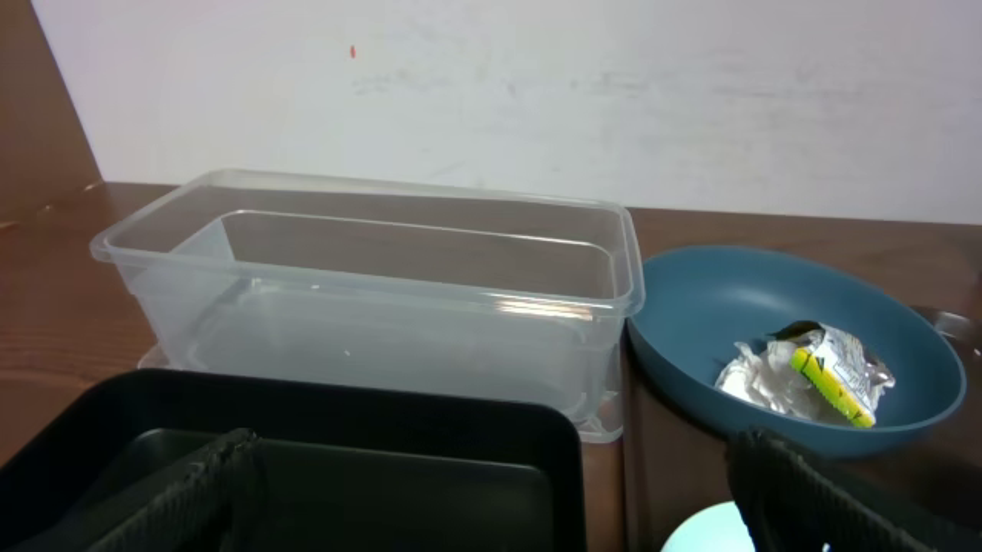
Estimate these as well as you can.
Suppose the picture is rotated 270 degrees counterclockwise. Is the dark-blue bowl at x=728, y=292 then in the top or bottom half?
Bottom.
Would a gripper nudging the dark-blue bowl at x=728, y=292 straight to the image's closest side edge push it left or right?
Right.
